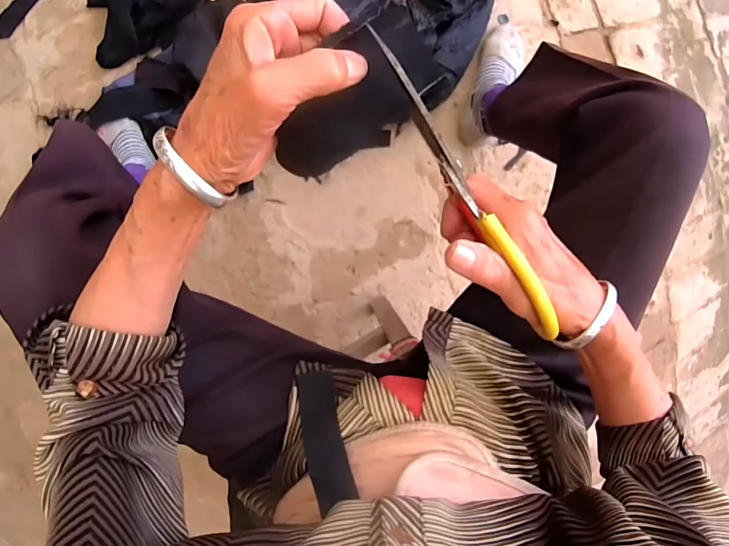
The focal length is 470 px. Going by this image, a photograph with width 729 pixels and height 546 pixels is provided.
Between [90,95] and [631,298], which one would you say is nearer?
[631,298]

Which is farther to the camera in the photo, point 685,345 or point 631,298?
point 685,345

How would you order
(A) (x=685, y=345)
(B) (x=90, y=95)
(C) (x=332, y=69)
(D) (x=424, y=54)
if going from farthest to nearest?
(A) (x=685, y=345) > (B) (x=90, y=95) > (D) (x=424, y=54) > (C) (x=332, y=69)

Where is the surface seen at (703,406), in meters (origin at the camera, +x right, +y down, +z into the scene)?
(0.974, 0.421, 1.063)

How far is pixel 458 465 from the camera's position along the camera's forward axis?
0.333 m

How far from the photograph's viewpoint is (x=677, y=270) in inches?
36.23

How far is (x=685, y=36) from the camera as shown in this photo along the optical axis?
789mm

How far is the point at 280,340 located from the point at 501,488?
22.9cm

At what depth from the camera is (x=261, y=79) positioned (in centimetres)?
18.7

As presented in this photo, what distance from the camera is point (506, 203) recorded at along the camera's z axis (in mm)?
282

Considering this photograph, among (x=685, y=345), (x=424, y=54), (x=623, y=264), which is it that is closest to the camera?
(x=424, y=54)

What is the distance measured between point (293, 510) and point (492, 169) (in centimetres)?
64.9

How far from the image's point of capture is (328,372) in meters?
0.416

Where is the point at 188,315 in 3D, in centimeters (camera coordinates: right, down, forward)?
(-15.6, 3.9, 39.2)

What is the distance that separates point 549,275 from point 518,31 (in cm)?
66.5

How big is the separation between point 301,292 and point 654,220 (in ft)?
1.892

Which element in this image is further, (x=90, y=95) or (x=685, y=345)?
(x=685, y=345)

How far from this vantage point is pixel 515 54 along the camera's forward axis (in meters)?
0.700

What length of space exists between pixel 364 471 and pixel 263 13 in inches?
12.48

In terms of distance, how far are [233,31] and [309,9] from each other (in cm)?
4.1

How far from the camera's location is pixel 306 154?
0.742m

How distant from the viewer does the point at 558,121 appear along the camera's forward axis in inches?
17.32

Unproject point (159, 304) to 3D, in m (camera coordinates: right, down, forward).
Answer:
(-0.128, 0.021, 0.272)
